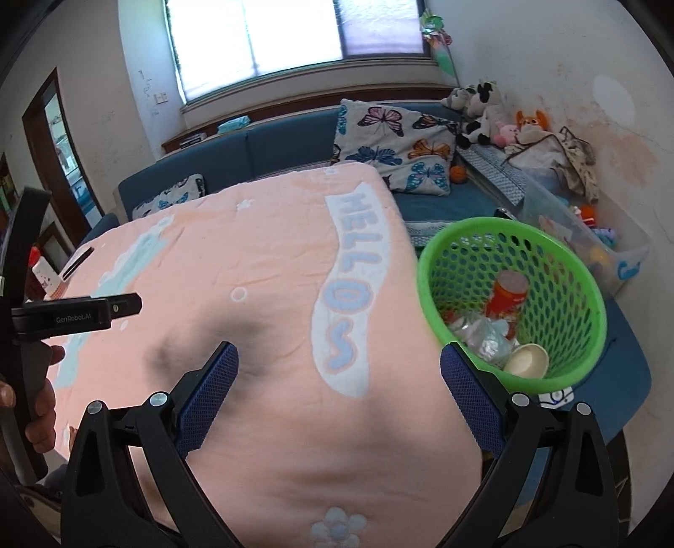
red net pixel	not in this picture
